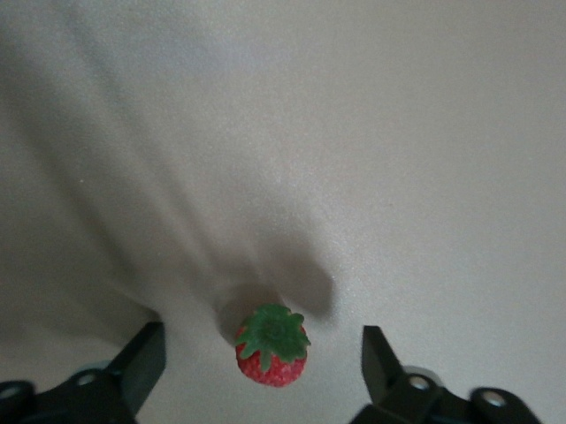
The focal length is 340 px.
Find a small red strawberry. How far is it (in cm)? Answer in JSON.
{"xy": [271, 342], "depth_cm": 13.3}
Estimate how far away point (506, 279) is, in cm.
18.5
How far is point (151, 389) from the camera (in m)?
0.137
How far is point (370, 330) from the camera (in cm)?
14.3
